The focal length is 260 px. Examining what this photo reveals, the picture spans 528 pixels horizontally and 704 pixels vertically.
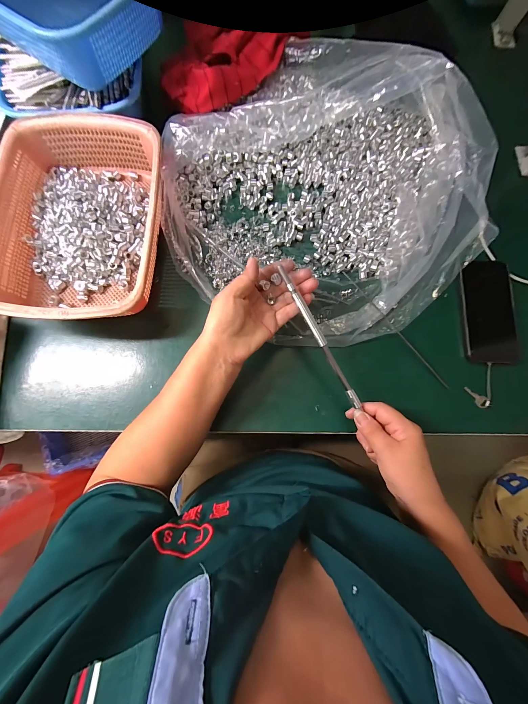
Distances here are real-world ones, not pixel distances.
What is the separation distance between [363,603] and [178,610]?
11.2cm

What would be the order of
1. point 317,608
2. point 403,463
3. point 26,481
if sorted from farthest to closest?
point 26,481 > point 403,463 > point 317,608

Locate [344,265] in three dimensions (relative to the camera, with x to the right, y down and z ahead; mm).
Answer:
(126, -135, 414)

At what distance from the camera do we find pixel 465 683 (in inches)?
5.12

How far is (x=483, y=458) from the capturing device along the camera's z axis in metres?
1.205

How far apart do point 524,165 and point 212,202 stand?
0.531m

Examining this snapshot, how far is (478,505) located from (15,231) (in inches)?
59.25

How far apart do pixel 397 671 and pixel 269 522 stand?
0.114 m

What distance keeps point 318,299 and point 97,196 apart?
14.10 inches

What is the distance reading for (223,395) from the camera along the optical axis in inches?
12.98

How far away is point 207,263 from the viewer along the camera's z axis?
16.14 inches

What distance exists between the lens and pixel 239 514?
0.239m

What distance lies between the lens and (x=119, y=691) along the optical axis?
0.387 ft

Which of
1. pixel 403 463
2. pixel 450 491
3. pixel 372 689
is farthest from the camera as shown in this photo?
pixel 450 491

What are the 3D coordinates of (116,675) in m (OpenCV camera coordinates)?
(-0.068, 0.149, 0.122)

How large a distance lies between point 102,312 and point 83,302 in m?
0.107

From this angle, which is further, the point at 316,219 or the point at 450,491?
the point at 450,491

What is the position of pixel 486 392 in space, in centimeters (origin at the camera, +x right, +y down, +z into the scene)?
(32.4, 5.9, 38.5)

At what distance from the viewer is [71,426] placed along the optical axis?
36.4cm

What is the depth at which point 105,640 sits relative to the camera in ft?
0.469

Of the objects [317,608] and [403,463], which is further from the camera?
[403,463]

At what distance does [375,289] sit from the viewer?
40.2cm

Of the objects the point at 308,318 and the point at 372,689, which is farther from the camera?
the point at 308,318
